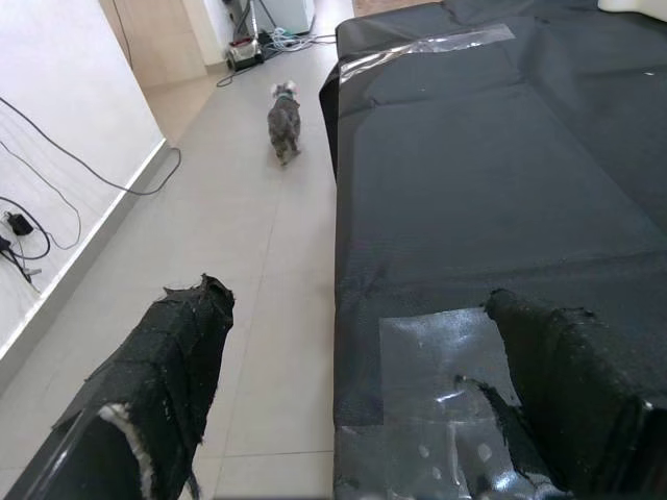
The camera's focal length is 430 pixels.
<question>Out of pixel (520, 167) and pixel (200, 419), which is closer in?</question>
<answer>Pixel (200, 419).</answer>
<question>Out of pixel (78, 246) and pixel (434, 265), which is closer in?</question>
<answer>Pixel (434, 265).</answer>
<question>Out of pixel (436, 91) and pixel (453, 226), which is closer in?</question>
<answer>Pixel (453, 226).</answer>
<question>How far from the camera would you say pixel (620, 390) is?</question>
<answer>Roughly 2.4 inches.</answer>
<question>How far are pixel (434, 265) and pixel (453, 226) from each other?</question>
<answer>Roughly 1.2 inches.</answer>
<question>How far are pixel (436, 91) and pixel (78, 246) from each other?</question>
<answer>Roughly 59.3 inches.</answer>
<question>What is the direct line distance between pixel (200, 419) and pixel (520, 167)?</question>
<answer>Roughly 8.7 inches.</answer>
